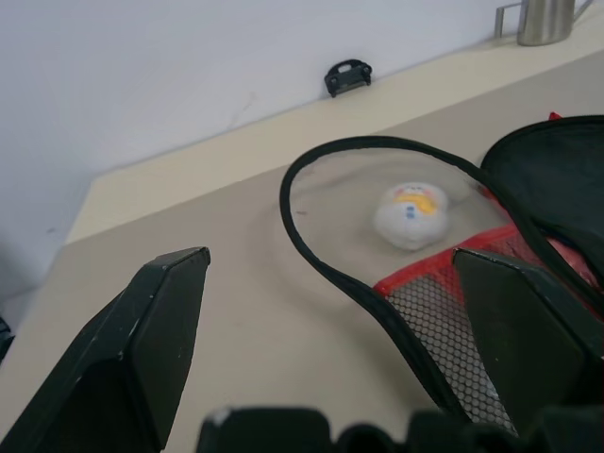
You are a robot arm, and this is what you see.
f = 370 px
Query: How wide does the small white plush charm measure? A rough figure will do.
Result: In reality, the small white plush charm is 5 centimeters wide.
